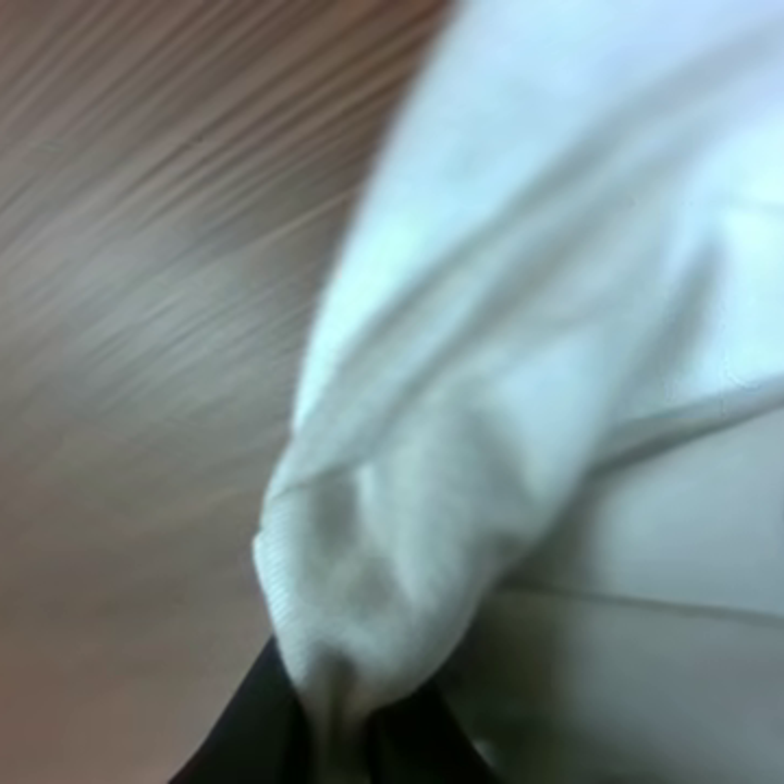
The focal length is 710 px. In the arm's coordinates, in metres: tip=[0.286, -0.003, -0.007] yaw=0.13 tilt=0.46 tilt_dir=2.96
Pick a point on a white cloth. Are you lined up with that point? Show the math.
White cloth: at (702, 203)
Spot straight below the gripper: (360, 613)
Gap right in the image ~ 0.037 m
Gap up in the image ~ 0.058 m
Image right, in the arm's axes = (cos(yaw), sin(yaw)) = (cos(0.13), sin(0.13)) = (0.992, 0.130)
Image up, in the arm's axes = (-sin(yaw), cos(yaw)) = (-0.130, 0.992)
Move = gap right * image right + gap up * image up = 0.037 * (0.992, 0.130) + 0.058 * (-0.130, 0.992) = (0.029, 0.062) m
Goal = tip + move = (0.286, -0.003) + (0.029, 0.062) = (0.315, 0.059) m
Length of the move = sqrt(0.029**2 + 0.062**2) = 0.068 m
Lined up (within 0.02 m)? 0.068 >= 0.02, so no
